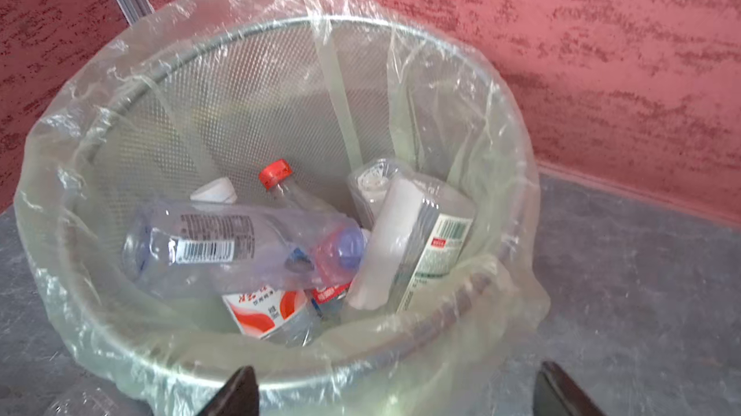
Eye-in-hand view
Looking at the picture, what's the actual width of the crinkled translucent liner bag (inches)? It's about 12 inches across.
